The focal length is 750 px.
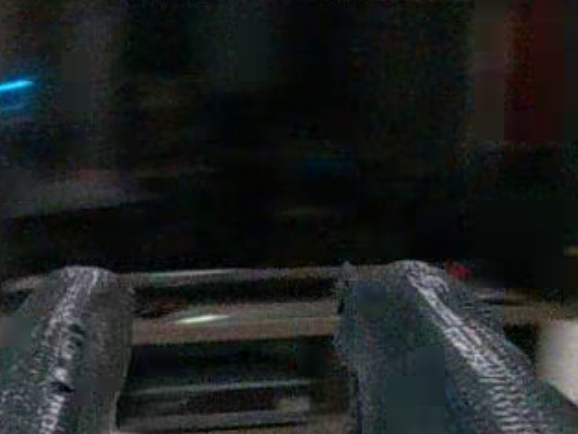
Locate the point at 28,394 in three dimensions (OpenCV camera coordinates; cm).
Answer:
(-2.4, 1.6, 6.5)

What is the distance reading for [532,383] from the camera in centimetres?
7.4

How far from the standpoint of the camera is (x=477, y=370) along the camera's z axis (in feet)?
0.247

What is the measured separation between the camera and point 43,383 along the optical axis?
0.066m

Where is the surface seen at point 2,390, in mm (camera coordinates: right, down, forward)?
(-26, 16, 65)

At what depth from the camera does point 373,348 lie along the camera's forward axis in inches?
3.58

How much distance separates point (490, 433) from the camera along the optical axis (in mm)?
69

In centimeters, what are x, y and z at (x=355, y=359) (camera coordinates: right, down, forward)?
(0.8, 1.8, 9.6)

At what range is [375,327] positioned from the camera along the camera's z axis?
9.2 cm

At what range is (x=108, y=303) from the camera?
88 mm

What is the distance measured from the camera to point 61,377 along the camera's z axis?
0.068 meters

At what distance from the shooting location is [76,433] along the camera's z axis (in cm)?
6.5
